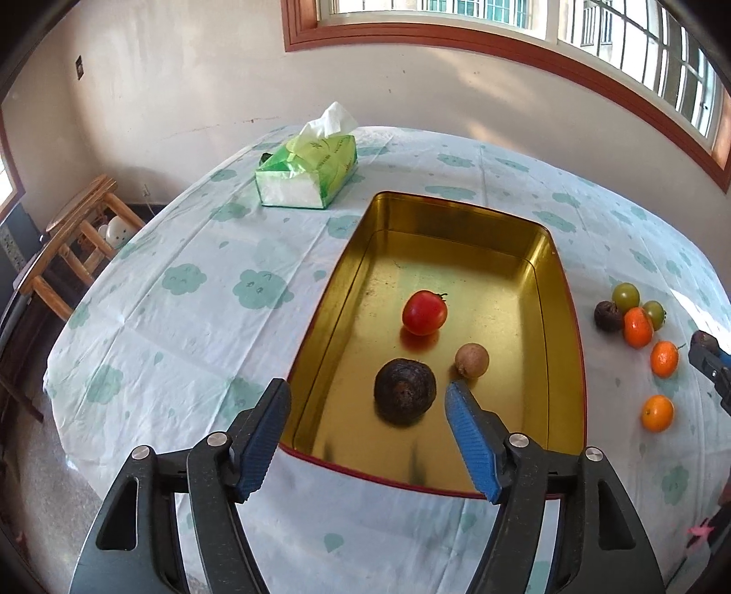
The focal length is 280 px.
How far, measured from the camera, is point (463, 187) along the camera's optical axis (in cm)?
35.7

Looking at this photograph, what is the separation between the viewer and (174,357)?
20.3 centimetres

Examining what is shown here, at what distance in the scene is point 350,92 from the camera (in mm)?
647

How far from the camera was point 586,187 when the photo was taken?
408mm

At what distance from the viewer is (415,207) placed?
25.7 cm

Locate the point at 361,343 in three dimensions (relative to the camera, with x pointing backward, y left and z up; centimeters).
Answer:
(-21.0, 0.4, -2.5)

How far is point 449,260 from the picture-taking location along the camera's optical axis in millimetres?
264

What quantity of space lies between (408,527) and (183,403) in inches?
7.34

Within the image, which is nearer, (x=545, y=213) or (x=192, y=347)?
(x=192, y=347)

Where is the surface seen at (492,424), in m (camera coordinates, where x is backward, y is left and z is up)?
(-0.082, -0.042, -0.039)

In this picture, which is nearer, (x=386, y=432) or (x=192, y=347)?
(x=386, y=432)

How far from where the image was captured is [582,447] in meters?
0.11

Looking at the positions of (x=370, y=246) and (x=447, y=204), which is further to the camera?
(x=370, y=246)

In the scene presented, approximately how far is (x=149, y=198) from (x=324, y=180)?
6.021 feet

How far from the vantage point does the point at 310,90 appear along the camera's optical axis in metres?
0.67

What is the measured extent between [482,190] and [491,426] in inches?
14.41

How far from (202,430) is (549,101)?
91.6 centimetres

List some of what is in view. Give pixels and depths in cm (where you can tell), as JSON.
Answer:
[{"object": "dark wrinkled fruit", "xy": [405, 397], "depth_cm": 16.0}, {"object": "gold-lined tin box", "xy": [567, 320], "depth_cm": 17.1}, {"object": "wooden stool", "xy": [97, 239]}, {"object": "red tomato", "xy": [424, 313], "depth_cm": 19.8}, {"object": "small tan fruit", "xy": [472, 360], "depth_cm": 17.8}, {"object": "green tissue box", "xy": [307, 171], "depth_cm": 28.8}]
